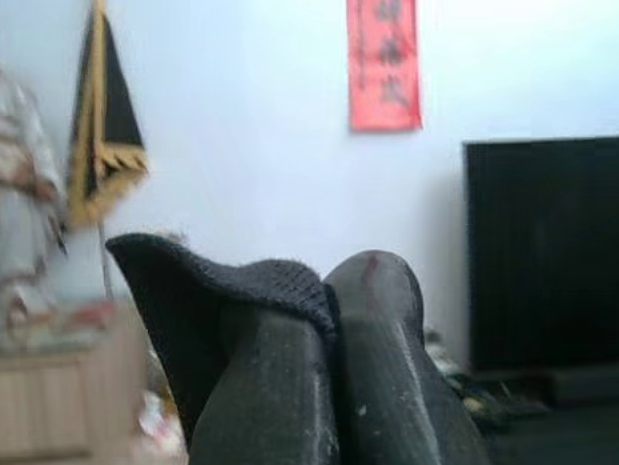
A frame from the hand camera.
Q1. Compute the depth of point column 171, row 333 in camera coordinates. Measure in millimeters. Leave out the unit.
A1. 85

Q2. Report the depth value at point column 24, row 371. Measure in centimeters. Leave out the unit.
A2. 82.4

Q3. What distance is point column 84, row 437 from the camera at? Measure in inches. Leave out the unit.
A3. 33.1

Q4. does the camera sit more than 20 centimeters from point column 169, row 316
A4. Nope

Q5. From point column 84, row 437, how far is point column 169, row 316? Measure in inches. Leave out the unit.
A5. 35.1

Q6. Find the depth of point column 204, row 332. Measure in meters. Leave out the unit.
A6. 0.081

